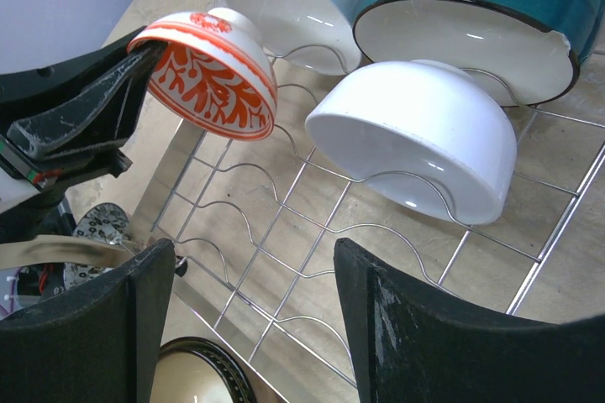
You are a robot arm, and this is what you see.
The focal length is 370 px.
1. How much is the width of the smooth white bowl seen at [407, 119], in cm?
about 6.1 cm
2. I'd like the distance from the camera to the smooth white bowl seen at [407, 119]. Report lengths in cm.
about 17.7 cm
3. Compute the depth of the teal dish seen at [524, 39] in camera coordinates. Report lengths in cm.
about 18.3 cm
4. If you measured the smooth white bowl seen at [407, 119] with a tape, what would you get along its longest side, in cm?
about 10.4 cm
